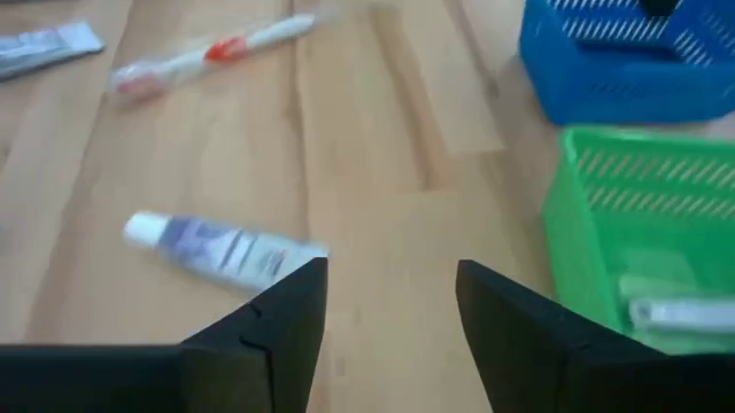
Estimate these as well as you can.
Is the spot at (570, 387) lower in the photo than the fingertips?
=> Yes
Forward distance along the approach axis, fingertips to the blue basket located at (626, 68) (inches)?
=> 5.2 inches
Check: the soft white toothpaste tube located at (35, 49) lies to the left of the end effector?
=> Yes
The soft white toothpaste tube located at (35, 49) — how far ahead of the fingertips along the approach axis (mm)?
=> 191 millimeters
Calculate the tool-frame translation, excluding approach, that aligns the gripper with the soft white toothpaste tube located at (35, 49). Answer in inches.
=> Left 9.7 inches, up 2.7 inches
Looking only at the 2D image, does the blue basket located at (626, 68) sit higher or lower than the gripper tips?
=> Higher
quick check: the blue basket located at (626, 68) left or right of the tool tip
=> Right
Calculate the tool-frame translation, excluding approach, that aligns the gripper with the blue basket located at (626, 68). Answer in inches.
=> Right 5.5 inches, up 2.2 inches
